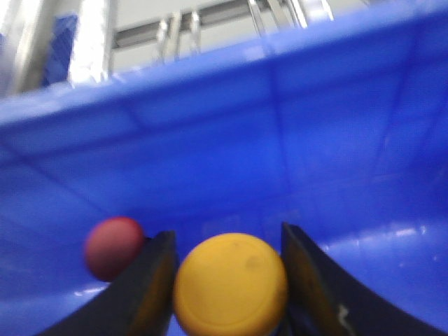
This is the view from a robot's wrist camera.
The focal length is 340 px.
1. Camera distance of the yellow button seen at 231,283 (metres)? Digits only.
0.092
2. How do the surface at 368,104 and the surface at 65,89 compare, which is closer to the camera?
surface at 65,89
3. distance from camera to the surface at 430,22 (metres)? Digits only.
0.145
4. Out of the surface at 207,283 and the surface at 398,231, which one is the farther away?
surface at 398,231
